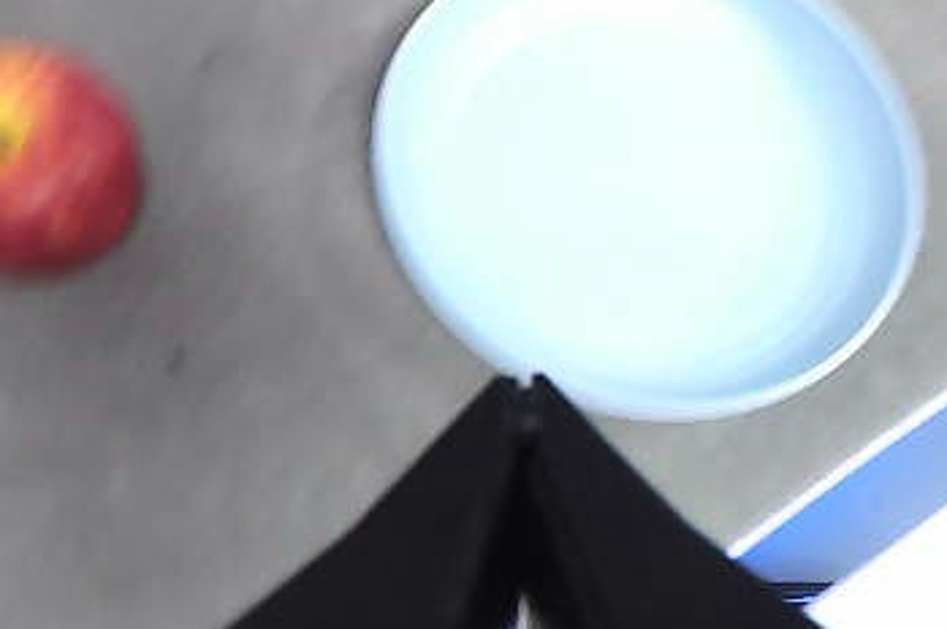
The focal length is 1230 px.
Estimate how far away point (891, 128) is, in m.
0.460
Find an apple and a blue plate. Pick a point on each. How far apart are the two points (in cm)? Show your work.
Apple: pixel (14, 145), depth: about 37.5 cm
Blue plate: pixel (647, 158), depth: about 46.1 cm
Offset in the image plane: about 20.1 cm
Depth offset = 46.1 - 37.5 = 8.6 cm
Straight-line distance = sqrt(offset in the image plane^2 + depth offset^2) = sqrt(20.1^2 + 8.6^2) = 21.9 cm
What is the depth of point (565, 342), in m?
0.423
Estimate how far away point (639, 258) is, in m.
0.441
